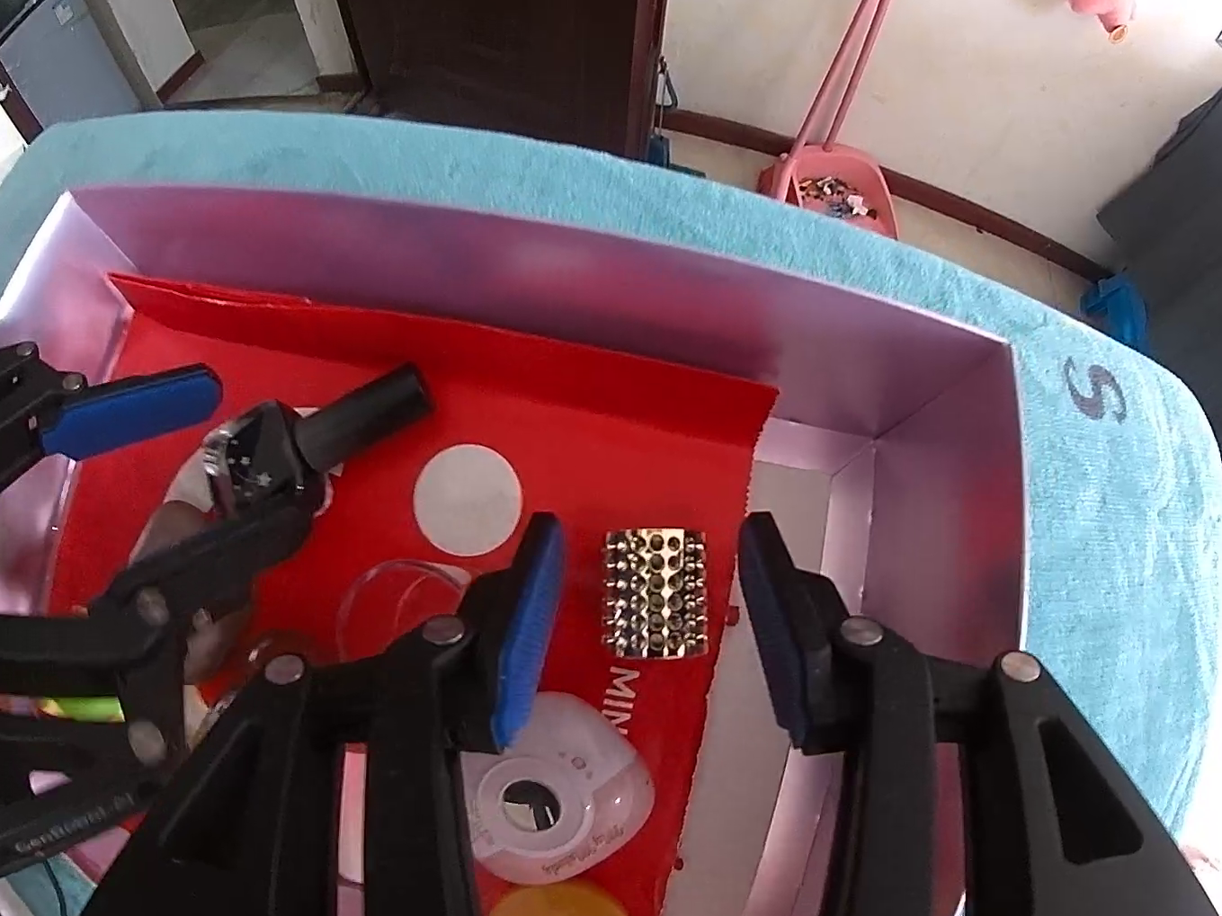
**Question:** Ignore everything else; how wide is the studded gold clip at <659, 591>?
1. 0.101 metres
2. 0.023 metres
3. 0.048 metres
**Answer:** 2. 0.023 metres

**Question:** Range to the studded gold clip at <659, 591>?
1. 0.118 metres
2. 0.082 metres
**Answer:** 1. 0.118 metres

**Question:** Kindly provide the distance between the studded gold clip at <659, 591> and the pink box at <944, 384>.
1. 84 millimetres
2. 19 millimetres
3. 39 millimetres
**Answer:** 1. 84 millimetres

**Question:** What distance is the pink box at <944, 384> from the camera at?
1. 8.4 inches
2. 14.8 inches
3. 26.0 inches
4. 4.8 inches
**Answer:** 4. 4.8 inches

